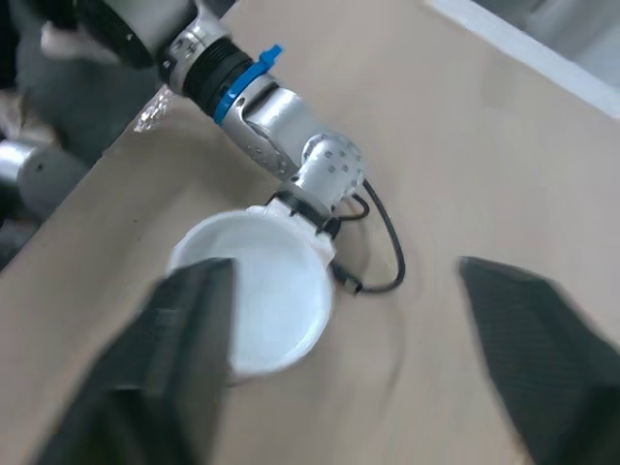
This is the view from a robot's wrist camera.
**Question:** depth from camera for the spot at (295, 260)
A. 8.4 centimeters
B. 17.6 centimeters
**Answer:** B

**Question:** depth from camera for the spot at (263, 124)
A. 29.2 centimeters
B. 48.1 centimeters
**Answer:** A

**Question:** depth from camera for the spot at (351, 256)
A. 111.8 centimeters
B. 63.3 centimeters
C. 35.9 centimeters
D. 20.3 centimeters
**Answer:** C

**Question:** depth from camera for the spot at (232, 69)
A. 29.6 centimeters
B. 45.8 centimeters
**Answer:** A

**Question:** depth from camera for the spot at (232, 198)
A. 34.8 centimeters
B. 363.6 centimeters
C. 166.4 centimeters
D. 76.2 centimeters
**Answer:** A

**Question:** depth from camera for the spot at (224, 105)
A. 29.6 centimeters
B. 66.5 centimeters
C. 44.3 centimeters
**Answer:** A

